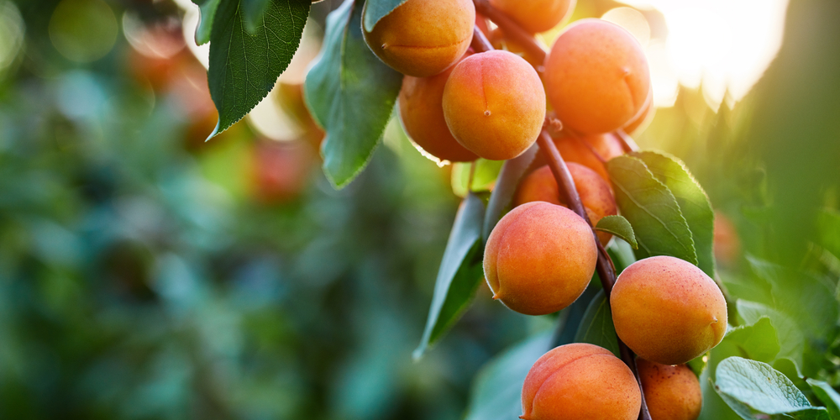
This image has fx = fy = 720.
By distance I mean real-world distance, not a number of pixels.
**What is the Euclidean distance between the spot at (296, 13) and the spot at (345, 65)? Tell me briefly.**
Around 57 millimetres.

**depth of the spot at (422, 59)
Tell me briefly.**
Around 290 millimetres.

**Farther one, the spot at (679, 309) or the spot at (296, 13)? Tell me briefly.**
That would be the spot at (296, 13).

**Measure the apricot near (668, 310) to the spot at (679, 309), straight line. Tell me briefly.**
The distance is about 4 millimetres.

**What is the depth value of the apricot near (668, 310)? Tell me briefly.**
Around 253 millimetres.

